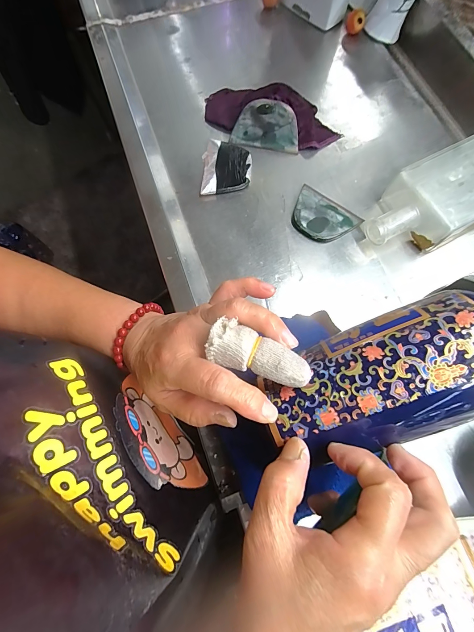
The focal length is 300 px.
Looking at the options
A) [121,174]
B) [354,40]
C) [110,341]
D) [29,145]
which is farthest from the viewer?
[29,145]

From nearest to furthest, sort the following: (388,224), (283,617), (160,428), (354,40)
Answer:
(283,617), (160,428), (388,224), (354,40)

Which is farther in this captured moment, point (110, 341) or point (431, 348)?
point (110, 341)

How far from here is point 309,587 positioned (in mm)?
137

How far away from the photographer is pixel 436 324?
18.5 cm

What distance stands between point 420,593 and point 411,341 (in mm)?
227

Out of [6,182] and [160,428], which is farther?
[6,182]

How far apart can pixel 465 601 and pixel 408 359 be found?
23.5cm

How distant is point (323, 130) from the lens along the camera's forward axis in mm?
402

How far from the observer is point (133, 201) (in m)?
1.026

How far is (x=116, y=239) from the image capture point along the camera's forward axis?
3.378ft

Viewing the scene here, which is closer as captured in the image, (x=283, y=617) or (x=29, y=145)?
(x=283, y=617)

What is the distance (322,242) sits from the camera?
0.354 m

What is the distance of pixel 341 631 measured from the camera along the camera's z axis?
0.134 metres

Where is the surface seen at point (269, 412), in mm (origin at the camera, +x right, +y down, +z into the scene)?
(20, 61, 190)

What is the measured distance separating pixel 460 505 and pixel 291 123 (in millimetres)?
452

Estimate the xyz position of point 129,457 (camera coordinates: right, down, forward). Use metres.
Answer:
(-0.077, 0.101, 0.214)

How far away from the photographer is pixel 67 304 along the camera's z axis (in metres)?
0.265

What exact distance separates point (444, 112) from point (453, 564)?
0.574 m

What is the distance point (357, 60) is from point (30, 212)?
3.696 feet

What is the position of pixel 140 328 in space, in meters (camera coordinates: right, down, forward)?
(-0.080, 0.011, 0.249)

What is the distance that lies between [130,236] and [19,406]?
3.069ft

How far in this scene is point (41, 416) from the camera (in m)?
0.175
